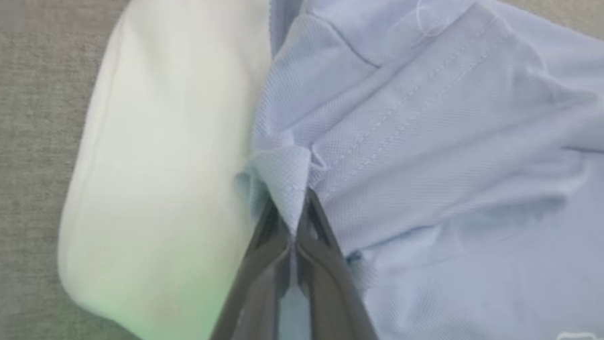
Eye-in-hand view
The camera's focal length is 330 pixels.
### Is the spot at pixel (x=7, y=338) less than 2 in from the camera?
Nope.

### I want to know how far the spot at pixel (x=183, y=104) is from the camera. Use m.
Around 0.118 m.

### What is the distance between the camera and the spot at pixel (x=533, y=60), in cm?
Around 13.7 cm.

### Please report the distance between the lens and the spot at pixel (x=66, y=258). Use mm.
Around 95 mm.

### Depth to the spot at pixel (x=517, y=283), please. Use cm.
Around 13.9 cm.

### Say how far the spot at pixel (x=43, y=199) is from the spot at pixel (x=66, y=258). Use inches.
Around 0.8 in.

